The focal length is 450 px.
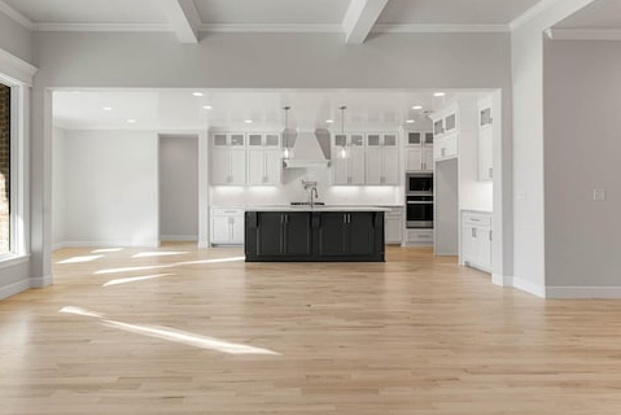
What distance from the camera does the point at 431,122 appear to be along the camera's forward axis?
994cm

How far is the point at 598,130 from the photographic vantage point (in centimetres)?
504

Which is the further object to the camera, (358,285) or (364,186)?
(364,186)

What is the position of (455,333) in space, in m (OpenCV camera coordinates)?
(1.15, 1.00, 3.71)

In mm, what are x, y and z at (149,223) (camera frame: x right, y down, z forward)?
(-3725, 371, 10054)

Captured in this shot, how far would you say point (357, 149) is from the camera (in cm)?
1074

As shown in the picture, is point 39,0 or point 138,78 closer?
point 39,0

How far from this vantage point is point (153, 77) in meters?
5.18

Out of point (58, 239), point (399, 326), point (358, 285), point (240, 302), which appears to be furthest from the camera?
point (58, 239)

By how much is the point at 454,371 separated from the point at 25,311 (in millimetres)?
3803

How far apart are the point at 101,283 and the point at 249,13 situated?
3795mm

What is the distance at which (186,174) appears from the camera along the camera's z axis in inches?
447

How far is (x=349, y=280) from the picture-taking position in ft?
20.0

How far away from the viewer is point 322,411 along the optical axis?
2310 mm

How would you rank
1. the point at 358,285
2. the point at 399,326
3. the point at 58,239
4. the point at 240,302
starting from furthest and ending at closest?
the point at 58,239 > the point at 358,285 > the point at 240,302 > the point at 399,326

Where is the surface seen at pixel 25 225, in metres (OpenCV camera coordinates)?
(-3.40, 0.21, 5.07)

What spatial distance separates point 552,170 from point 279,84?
10.5 feet

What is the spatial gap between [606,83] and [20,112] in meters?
6.63

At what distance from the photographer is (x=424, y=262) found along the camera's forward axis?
7.90m

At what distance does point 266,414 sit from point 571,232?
4.20 m

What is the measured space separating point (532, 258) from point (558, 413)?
3.21 meters

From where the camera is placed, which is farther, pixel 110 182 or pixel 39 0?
pixel 110 182

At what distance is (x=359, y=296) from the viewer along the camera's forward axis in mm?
5112
